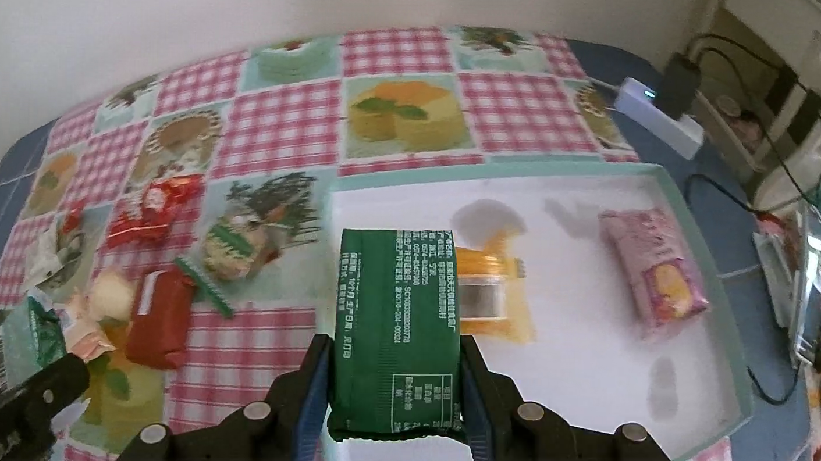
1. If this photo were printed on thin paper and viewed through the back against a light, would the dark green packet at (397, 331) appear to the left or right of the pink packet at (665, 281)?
Right
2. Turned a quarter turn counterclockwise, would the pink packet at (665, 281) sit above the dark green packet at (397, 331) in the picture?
Yes
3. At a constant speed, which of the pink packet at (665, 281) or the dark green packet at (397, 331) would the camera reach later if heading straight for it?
The pink packet
